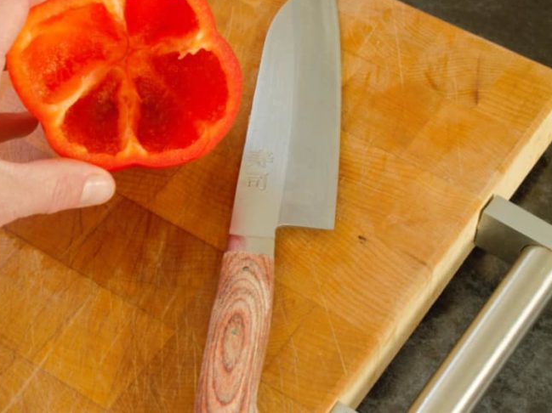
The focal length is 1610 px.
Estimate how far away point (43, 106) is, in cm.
62.3
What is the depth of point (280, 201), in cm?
62.8
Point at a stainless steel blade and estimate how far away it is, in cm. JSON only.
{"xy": [293, 121], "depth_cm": 64.7}
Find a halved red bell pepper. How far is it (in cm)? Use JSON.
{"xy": [128, 73], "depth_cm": 65.4}
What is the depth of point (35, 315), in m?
0.62
